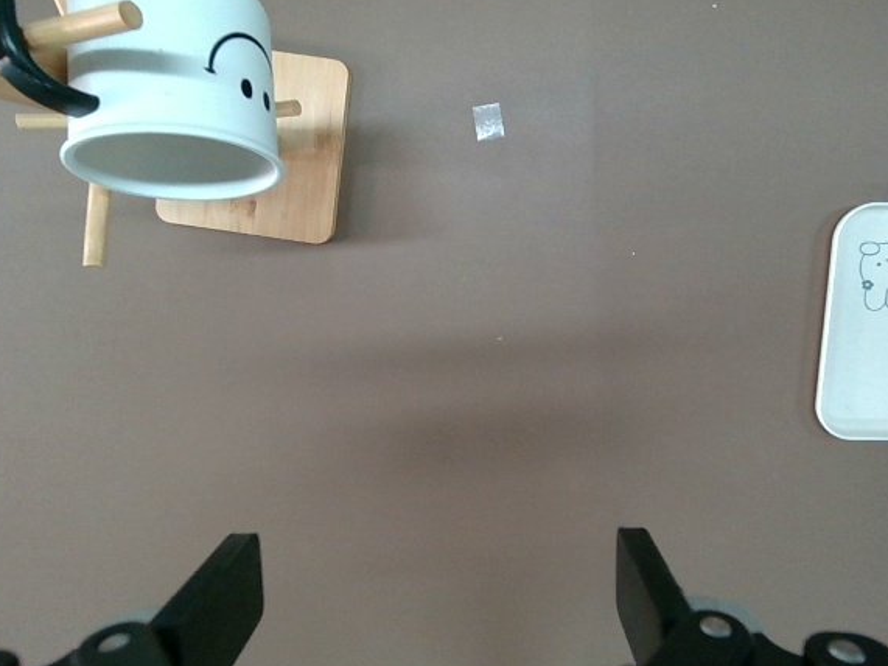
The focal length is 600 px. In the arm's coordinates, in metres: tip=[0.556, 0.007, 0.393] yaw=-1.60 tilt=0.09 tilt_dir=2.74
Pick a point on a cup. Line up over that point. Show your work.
Cup: at (173, 75)
Where the gripper would land: (484, 309)
Error right in the picture ≈ -0.120 m
Error up in the picture ≈ 0.149 m
Picture right, in the arm's axes = (cos(yaw), sin(yaw)) = (cos(-1.60), sin(-1.60)) = (-0.029, -1.000)
Picture up, in the arm's axes = (-sin(yaw), cos(yaw)) = (1.000, -0.029)
Move = error right × picture right + error up × picture up = -0.120 × (-0.029, -1.000) + 0.149 × (1.000, -0.029) = (0.152, 0.116) m
Target = tip + move = (0.556, 0.007) + (0.152, 0.116) = (0.708, 0.123) m
Distance to move = √(0.152² + 0.116²) = 0.191 m
Lined up before the move (within 0.02 m)? 0.191 ≥ 0.02, so no
